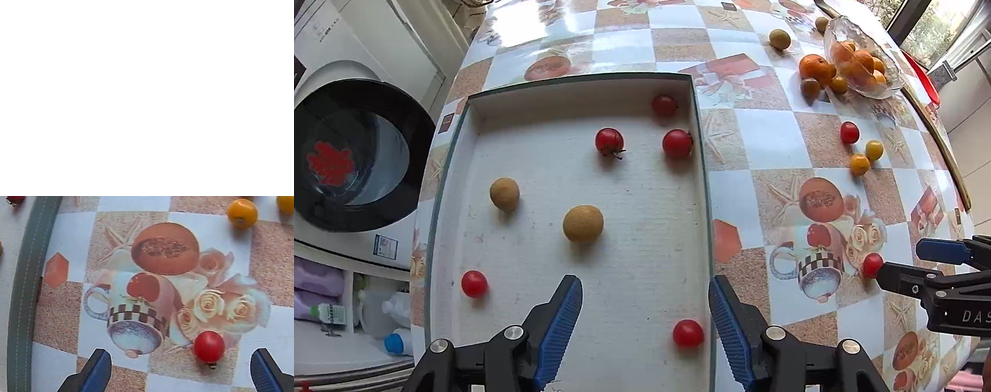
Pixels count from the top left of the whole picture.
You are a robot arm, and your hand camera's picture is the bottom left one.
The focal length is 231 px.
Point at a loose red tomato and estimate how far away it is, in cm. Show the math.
Pixel: (209, 345)
Endpoints: (199, 361), (218, 334)
Size in the image = √((218 - 199)² + (361 - 334)²) = 33 px
True size ≈ 2.3 cm
Depth = focal length · true size / size in the image = 231 · 2.3 / 33 = 16.1 cm
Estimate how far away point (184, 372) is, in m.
0.17
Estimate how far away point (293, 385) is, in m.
0.08
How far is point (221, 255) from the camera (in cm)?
16.7
